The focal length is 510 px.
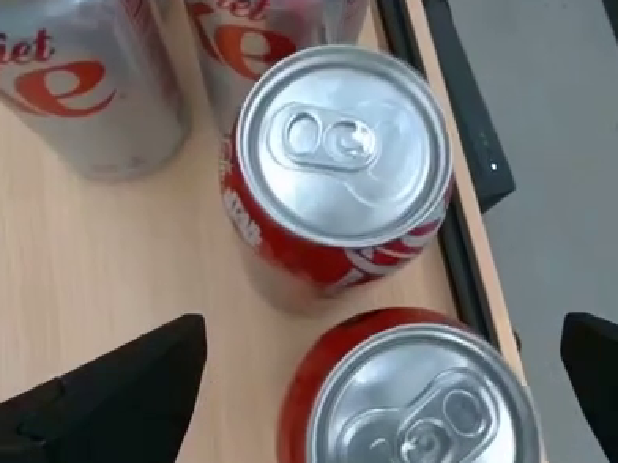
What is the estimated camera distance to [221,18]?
0.538 feet

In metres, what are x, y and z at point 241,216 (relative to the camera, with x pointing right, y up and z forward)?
(-0.017, 0.004, 0.134)

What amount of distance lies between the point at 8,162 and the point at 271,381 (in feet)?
0.53

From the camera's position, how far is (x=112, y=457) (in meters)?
0.07

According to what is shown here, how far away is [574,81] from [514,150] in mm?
289

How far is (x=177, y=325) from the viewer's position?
0.10 m

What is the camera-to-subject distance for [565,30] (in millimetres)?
1406

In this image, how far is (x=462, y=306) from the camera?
0.34 metres

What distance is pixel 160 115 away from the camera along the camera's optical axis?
21.0cm

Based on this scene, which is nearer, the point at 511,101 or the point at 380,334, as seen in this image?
the point at 380,334

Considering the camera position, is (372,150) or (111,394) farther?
(372,150)

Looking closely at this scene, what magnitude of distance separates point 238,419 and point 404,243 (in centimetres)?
14.0

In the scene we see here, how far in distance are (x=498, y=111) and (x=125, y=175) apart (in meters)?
1.27

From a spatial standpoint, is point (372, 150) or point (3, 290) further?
point (3, 290)

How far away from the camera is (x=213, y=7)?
6.38 inches

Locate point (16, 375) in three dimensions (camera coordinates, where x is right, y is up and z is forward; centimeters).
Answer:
(-12.6, -6.3, 22.8)

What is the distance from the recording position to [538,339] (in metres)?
1.20

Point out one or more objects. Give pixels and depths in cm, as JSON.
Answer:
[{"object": "red can", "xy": [416, 414], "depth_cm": 11.3}]
